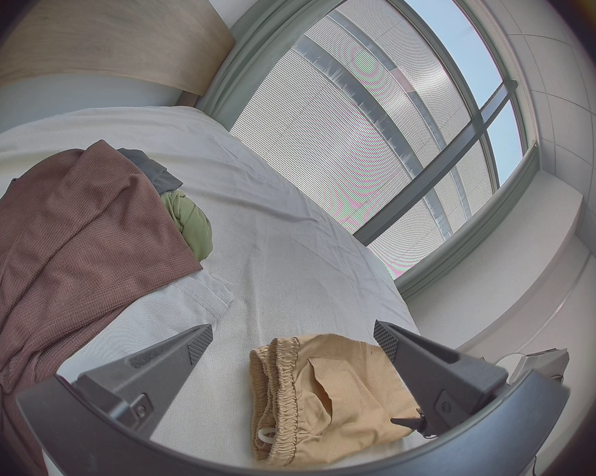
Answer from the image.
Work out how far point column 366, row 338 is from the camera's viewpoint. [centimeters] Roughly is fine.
around 44 cm

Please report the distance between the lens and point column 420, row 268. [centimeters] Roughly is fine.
around 157 cm

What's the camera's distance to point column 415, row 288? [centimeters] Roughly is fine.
around 169 cm

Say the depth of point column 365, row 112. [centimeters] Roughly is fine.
around 99 cm

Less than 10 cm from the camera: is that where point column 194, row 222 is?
no

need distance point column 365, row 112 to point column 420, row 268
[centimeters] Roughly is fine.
around 154 cm

